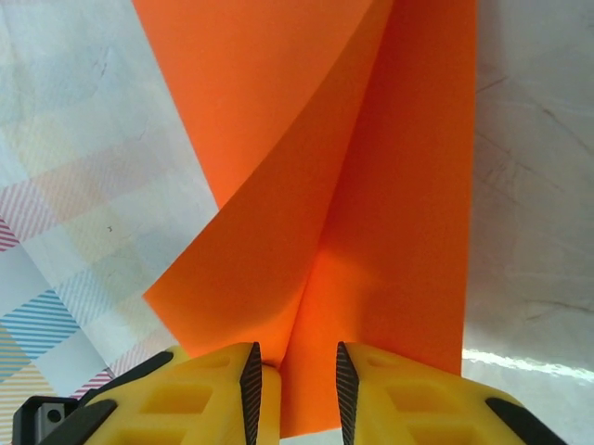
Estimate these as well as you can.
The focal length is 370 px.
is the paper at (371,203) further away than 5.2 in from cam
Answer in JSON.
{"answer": false}
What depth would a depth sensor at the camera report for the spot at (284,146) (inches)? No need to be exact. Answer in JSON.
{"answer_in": 3}
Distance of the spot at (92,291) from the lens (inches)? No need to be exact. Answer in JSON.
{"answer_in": 14}
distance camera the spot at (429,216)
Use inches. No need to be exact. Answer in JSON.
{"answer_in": 3}
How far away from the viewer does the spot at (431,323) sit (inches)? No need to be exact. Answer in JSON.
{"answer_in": 3}
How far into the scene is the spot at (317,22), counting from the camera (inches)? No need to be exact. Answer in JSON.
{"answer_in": 3}
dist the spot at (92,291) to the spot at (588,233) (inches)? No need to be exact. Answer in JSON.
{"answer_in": 16}
